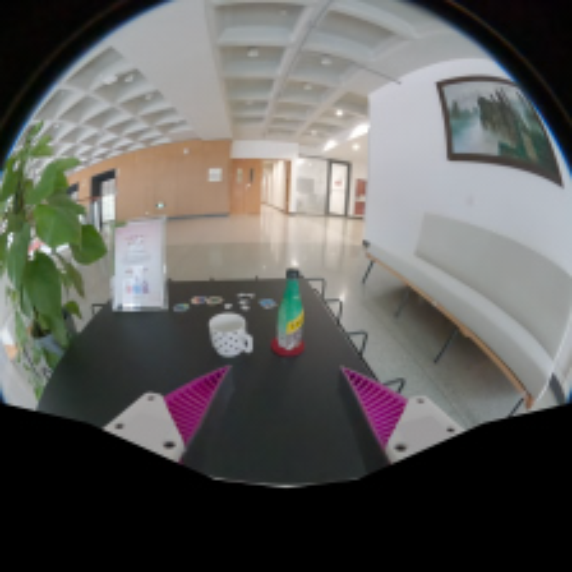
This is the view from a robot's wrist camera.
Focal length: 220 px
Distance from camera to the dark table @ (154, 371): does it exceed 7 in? Yes.
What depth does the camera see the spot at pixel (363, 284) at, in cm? 211.9 cm.
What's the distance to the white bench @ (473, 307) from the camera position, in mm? 804 mm.
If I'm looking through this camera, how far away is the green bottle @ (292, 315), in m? 0.524 m.
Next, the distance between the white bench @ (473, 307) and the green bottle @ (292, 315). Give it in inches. 37.9 in.
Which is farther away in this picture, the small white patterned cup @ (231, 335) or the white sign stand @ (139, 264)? The white sign stand.
